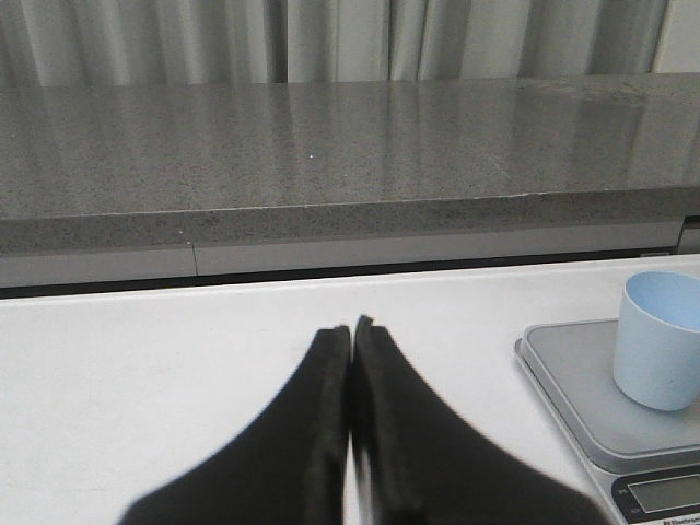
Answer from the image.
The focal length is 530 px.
Check whether the distance from the camera to the spot at pixel (518, 343) exceeds 0.26 metres.
Answer: Yes
Is the spot at pixel (243, 277) nearer the camera than the spot at pixel (2, 482), or is it the reverse? Answer in a sentence.
Answer: Pretty sure it's the spot at pixel (2, 482).
Give the depth of the spot at pixel (140, 404) relative to the camera. Answer in a sentence.
Answer: I'd estimate 0.454 metres.
Which has the larger distance to the camera, the spot at pixel (603, 400) or the spot at pixel (514, 233)? Answer in a sentence.
Answer: The spot at pixel (514, 233) is more distant.
In this picture, how far from the camera is the spot at pixel (658, 60)? Tell me briefly.
Answer: Maybe 1.194 metres.
In the actual world, the spot at pixel (2, 482) is how far from the spot at pixel (603, 400)? Answer in a sentence.
Answer: The distance is about 0.444 metres.
